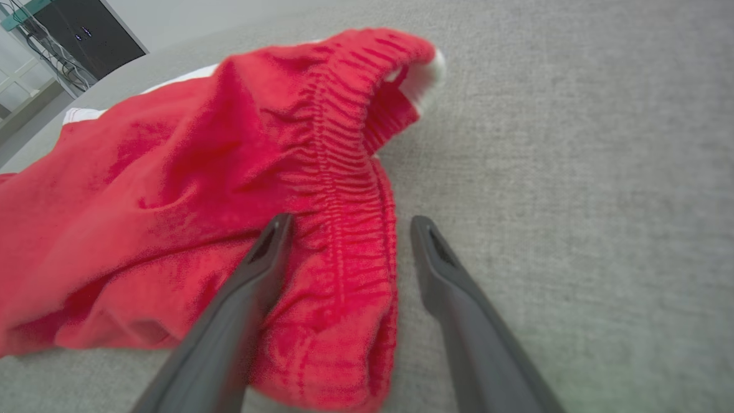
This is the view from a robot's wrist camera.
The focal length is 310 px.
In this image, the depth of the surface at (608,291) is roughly 0.071 m.
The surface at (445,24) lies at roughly 0.164 m from the camera.
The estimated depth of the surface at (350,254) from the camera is 0.090 m.
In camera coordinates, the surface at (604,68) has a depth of 0.111 m.
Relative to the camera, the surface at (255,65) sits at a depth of 0.092 m.
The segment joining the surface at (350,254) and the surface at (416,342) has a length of 0.029 m.
